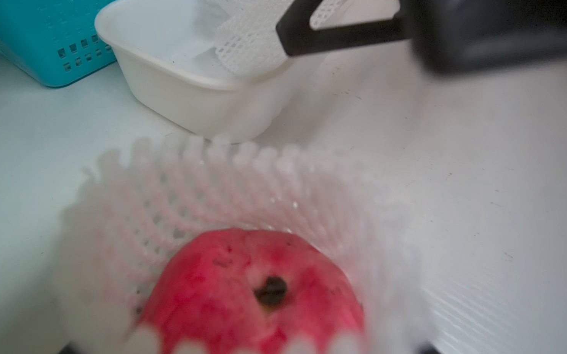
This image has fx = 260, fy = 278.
Report the depth value at the spot at pixel (84, 348). In metres, please. About 0.063 m.
So how far away from us is the spot at pixel (18, 331) in this picture (metres)? About 0.114 m.
What is the distance between the camera and the spot at pixel (140, 78) (metres)? About 0.176 m.
How far back from the lens is the spot at pixel (182, 98) (metres)? About 0.166 m.
Which is nearest the camera out of the spot at pixel (8, 300) and the spot at pixel (24, 164)? The spot at pixel (8, 300).
